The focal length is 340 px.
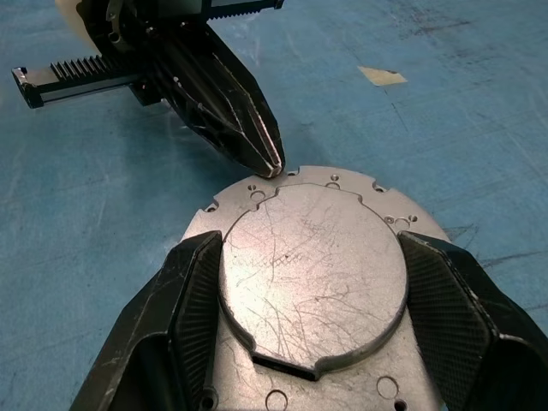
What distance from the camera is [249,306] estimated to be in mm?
85

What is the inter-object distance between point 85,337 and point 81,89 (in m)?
0.098

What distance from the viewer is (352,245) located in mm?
96

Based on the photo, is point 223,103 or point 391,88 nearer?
point 223,103

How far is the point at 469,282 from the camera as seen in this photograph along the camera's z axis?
70mm

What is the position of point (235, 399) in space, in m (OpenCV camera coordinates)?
(-0.007, 0.042, 0.075)

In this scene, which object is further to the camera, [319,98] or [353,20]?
[353,20]

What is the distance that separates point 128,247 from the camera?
0.152 meters

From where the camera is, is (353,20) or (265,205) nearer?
(265,205)

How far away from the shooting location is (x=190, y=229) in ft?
0.355

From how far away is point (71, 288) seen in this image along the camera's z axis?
140mm

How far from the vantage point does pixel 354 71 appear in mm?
237

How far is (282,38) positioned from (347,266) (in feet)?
0.761

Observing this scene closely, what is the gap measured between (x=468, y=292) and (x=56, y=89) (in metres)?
0.153

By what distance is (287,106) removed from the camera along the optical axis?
0.212 metres

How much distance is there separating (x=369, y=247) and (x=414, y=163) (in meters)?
0.103

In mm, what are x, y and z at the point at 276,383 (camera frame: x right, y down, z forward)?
(2, 40, 76)

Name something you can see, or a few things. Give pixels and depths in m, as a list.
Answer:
- small tape scrap [382,75]: 0.234 m
